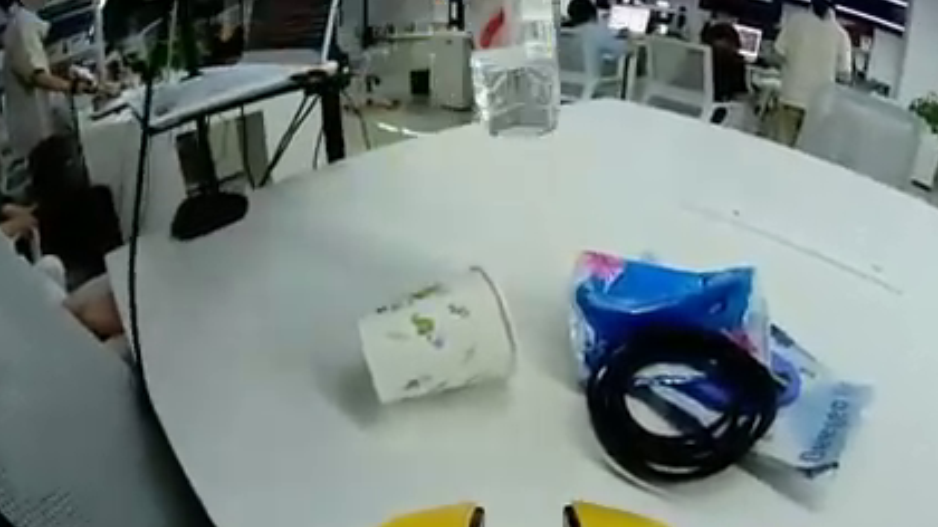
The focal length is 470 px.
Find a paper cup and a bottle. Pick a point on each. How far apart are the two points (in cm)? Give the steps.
Paper cup: at (441, 340), depth ≈ 25.3 cm
Bottle: at (512, 18), depth ≈ 26.8 cm
Difference across the image ≈ 20.7 cm
Depth difference = 26.8 − 25.3 = 1.5 cm
Distance = √(difference across the image² + depth difference²) = √(20.7² + 1.5²) = 20.8 cm
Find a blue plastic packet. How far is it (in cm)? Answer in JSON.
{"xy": [619, 295], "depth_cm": 31.4}
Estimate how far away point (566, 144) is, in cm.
76.0
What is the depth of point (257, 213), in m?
0.497
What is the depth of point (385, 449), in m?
0.244
